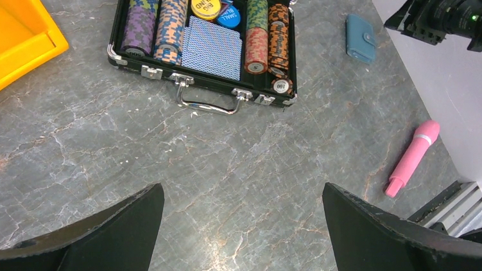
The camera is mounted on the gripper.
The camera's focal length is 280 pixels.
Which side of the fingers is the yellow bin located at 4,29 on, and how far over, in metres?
Left by 0.30 metres
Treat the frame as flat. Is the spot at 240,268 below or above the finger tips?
Below
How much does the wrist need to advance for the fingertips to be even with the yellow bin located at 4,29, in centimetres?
26 centimetres
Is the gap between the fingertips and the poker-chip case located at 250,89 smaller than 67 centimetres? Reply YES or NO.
YES
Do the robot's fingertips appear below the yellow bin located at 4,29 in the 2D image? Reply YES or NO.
YES
